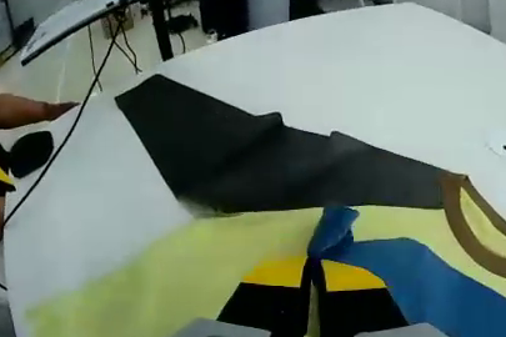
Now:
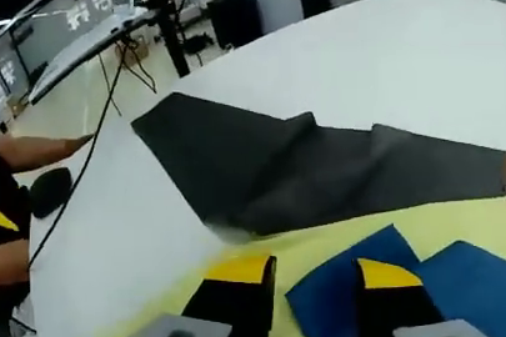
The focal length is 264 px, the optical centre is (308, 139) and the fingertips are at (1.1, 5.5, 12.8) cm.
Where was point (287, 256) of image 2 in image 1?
[247, 234]
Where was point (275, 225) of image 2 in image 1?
[238, 206]
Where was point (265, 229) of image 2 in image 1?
[229, 208]
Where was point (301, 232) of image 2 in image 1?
[260, 214]
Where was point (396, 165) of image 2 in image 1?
[349, 169]
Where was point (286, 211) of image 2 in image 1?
[249, 196]
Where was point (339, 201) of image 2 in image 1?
[295, 193]
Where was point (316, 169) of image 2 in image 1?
[278, 163]
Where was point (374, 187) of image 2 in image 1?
[326, 185]
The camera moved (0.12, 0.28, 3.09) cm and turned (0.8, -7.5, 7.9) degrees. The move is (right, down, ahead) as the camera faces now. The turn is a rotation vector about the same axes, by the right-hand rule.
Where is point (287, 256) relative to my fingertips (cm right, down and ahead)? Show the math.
Match in image 1: (247, 234)
Lens distortion: too large to triangulate
Estimated depth ≈ 15.7 cm
Right of the camera ≈ -1.3 cm
Down from the camera ≈ 7.5 cm
Offset = (right, down, depth) - fingertips = (-1.3, 7.5, 15.7) - (1.1, 5.5, 12.8) = (-2.4, 2.0, 2.9) cm
Between the fingers? no
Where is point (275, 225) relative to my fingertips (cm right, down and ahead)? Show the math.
Match in image 1: (238, 206)
Lens distortion: small
Corrected for the turn = (238, 206) rotated by (-0.8, 7.5, -7.9) degrees = (283, 215)
Parallax in y = 215 - 225 = -10 px
Pixels from centre = 215 - 139 = 76 px
Depth = (focal length × move down - pixels from centre × move ahead) / parallax = (264 × 0.28 - 76 × 3.09) / (-10) = (73.92 - 234.84) / (-10) = -160.92 / (-10) = 16.1 cm
Right of the camera ≈ -2.1 cm
Down from the camera ≈ 5.5 cm
Offset = (right, down, depth) - fingertips = (-2.1, 5.5, 16.1) - (1.1, 5.5, 12.8) = (-3.2, 0.0, 3.3) cm
Between the fingers? no
